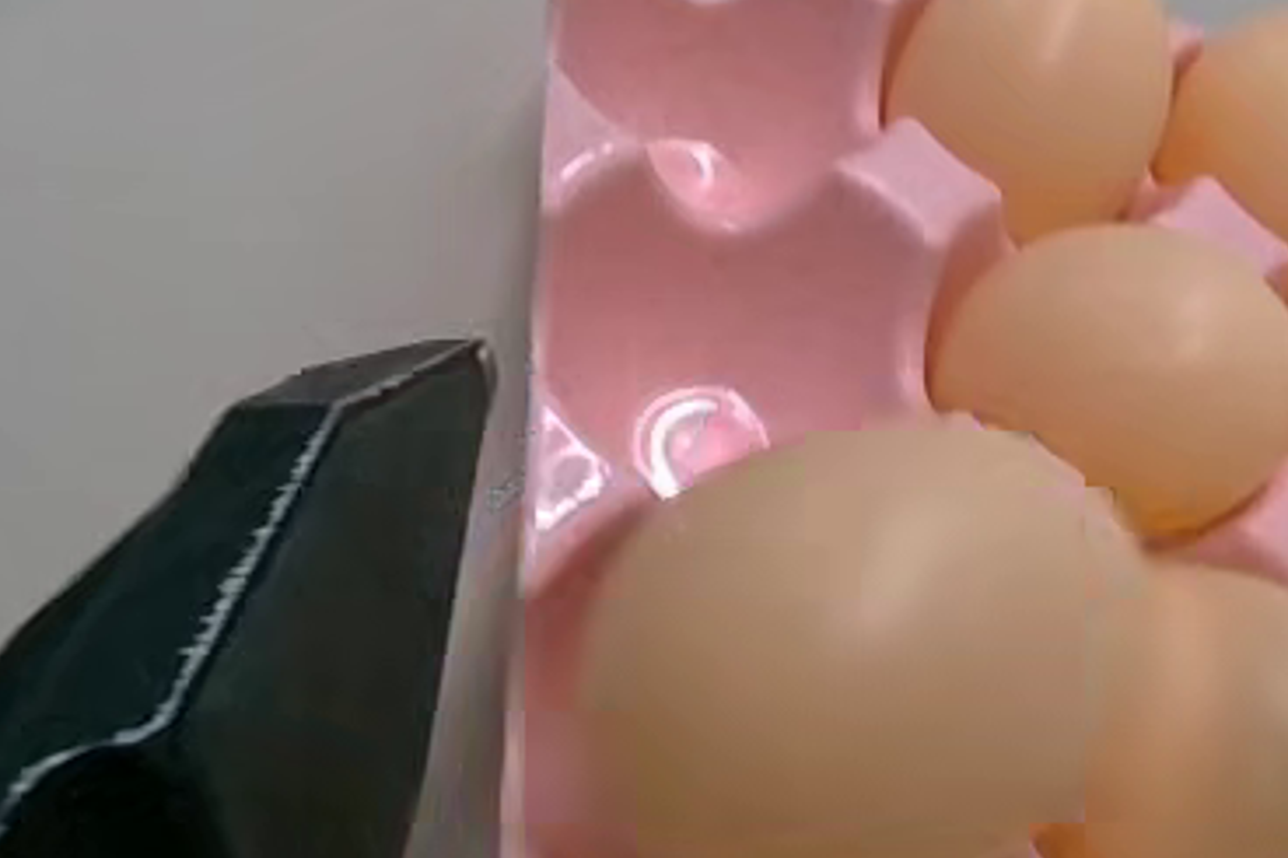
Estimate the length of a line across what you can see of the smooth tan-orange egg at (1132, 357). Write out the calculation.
Actual size ~ 3.9 cm
Edges: (993, 271), (1285, 452)
Size in the image = sqrt((1285 - 993)**2 + (452 - 271)**2) = 344 px
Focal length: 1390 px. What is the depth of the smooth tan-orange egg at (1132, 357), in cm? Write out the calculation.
Depth = focal length * actual size / size in the image = 1390 * 3.9 / 344 = 15.8 cm
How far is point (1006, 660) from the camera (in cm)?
12.0
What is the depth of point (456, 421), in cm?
9.4
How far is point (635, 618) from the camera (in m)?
0.119
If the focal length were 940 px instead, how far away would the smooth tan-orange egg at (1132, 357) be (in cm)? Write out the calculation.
Depth = focal length * actual size / size in the image = 940 * 3.9 / 344 = 10.7 cm
